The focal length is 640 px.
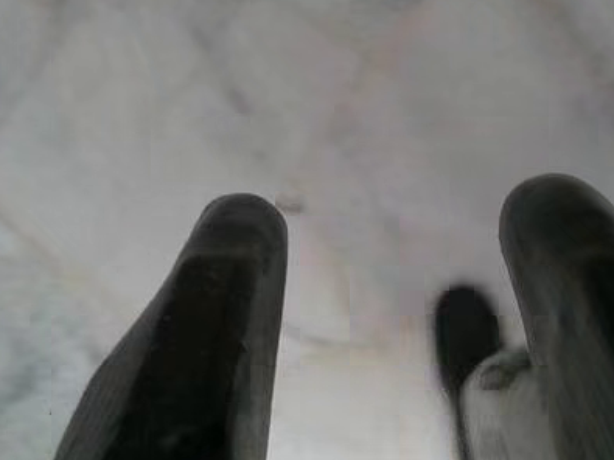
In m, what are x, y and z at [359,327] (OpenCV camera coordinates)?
(0.055, 0.099, 0.653)

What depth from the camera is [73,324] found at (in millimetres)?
714

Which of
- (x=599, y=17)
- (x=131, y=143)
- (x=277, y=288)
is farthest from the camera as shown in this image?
(x=131, y=143)

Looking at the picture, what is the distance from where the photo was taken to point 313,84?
663 millimetres

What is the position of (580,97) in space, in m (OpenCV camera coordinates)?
(0.279, -0.135, 0.616)

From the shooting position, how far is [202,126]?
0.686m

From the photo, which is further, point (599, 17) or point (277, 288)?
point (599, 17)

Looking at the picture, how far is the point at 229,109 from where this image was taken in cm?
68.1

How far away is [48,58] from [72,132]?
0.099 metres

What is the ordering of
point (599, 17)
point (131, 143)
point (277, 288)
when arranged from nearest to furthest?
1. point (277, 288)
2. point (599, 17)
3. point (131, 143)

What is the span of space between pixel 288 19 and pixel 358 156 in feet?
0.549

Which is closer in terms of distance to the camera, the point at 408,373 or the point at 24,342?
the point at 408,373

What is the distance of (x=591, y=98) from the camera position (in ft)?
2.014

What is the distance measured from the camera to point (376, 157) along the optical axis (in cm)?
65.0

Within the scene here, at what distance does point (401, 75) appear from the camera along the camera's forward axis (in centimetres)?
64.6

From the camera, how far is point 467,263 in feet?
2.074

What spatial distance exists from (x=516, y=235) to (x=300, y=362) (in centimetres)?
58.5

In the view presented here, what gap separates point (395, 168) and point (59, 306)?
1.301ft

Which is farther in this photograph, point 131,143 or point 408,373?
point 131,143

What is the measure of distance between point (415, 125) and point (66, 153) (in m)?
0.392

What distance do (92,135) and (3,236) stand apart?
15.3 cm

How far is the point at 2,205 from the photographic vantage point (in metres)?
0.741

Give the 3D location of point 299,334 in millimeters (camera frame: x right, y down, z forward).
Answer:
(-7, 108, 665)
